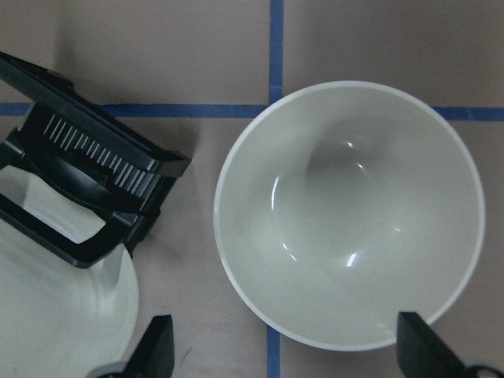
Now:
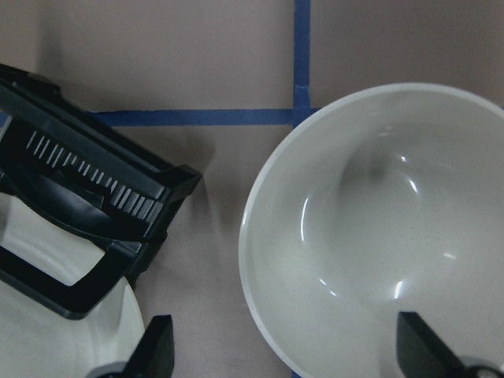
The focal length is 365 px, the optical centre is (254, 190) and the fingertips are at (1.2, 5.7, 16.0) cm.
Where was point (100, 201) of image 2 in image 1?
[104, 180]
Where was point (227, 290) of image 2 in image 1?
[212, 262]
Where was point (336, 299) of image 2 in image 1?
[302, 268]
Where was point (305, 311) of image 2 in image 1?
[274, 275]
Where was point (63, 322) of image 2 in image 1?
[71, 277]
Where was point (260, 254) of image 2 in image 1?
[236, 226]
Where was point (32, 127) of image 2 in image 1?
[52, 111]
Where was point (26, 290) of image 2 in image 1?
[42, 242]
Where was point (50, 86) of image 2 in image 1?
[65, 81]
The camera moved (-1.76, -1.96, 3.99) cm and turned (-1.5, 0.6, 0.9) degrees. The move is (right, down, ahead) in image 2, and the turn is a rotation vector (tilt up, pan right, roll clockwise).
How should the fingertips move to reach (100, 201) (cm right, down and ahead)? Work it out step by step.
Match in image 1: (104, 180)
Lens distortion: small
With the camera's turn undone = (104, 180) rotated by (1.5, -0.6, -0.9) degrees = (99, 173)
Disparity in y = 173 - 201 = -28 px
Pixels from centre = 173 - 190 = -17 px
Depth = (focal length * move down - pixels from centre * move ahead) / disparity = (365 * (-1.96) - (-17) * 3.99) / (-28) = (-715.4 - (-67.83)) / (-28) = -647.57 / (-28) = 23.1 cm
Right of the camera = (x - centre x) * depth / focal length = (100 - 254) * 23.1 / 365 = -9.7 cm
Down from the camera = (y - centre y) * depth / focal length = (201 - 190) * 23.1 / 365 = 0.7 cm
From the fingertips = (right, down, depth) - fingertips = (-9.7, 0.7, 23.1) - (1.2, 5.7, 16.0) = (-10.9, -5.0, 7.1) cm
Would closing now pinch that exact spot? no
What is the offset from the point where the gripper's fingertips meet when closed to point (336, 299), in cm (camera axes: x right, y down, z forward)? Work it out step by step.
Match in image 1: (302, 268)
Lens distortion: small
With the camera's turn undone = (302, 268) rotated by (1.5, -0.6, -0.9) degrees = (299, 257)
Disparity in y = 257 - 299 = -42 px
Pixels from centre = 257 - 190 = 67 px
Depth = (focal length * move down - pixels from centre * move ahead) / disparity = (365 * (-1.96) - 67 * 3.99) / (-42) = (-715.4 - 267.33) / (-42) = -982.73 / (-42) = 23.4 cm
Right of the camera = (x - centre x) * depth / focal length = (336 - 254) * 23.4 / 365 = 5.3 cm
Down from the camera = (y - centre y) * depth / focal length = (299 - 190) * 23.4 / 365 = 7.0 cm
From the fingertips = (right, down, depth) - fingertips = (5.3, 7.0, 23.4) - (1.2, 5.7, 16.0) = (4.1, 1.3, 7.4) cm
Would closing now pinch that exact spot? no
